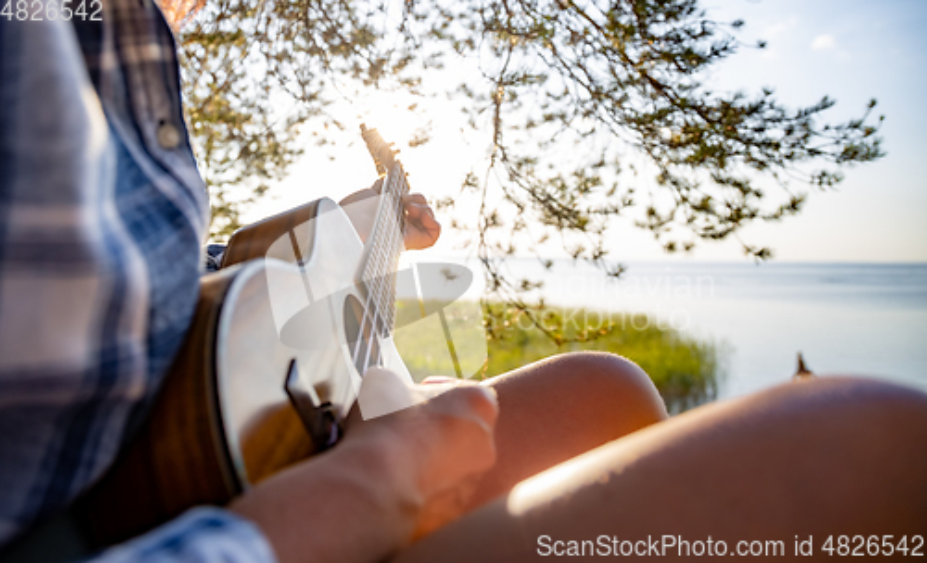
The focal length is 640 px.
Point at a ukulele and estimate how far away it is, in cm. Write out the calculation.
Position in the image: (266, 360)
Edge pixels: (102, 545), (406, 182)
Span in pixels = √((406 − 102)² + (545 − 182)²) = 473 px
Actual span ≈ 37.5 cm
Depth = focal length × actual span ÷ span in pixels = 640 × 37.5 ÷ 473 = 50.7 cm
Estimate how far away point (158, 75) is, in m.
0.46
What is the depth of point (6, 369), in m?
0.34
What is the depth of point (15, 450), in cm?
35.1
